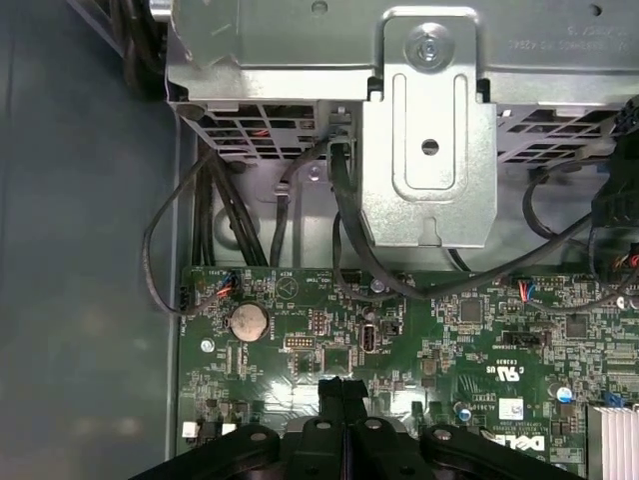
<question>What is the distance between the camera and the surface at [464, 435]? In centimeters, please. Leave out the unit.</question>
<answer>11</answer>
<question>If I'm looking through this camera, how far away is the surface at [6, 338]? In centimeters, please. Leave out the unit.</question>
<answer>11</answer>
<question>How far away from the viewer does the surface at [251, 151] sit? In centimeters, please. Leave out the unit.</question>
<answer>22</answer>
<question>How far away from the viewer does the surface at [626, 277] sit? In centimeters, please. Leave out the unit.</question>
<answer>21</answer>
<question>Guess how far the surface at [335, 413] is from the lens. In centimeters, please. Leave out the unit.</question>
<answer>12</answer>
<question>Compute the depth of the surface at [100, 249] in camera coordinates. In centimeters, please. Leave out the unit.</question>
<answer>15</answer>
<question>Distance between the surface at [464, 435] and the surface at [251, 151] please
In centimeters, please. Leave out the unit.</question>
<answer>17</answer>
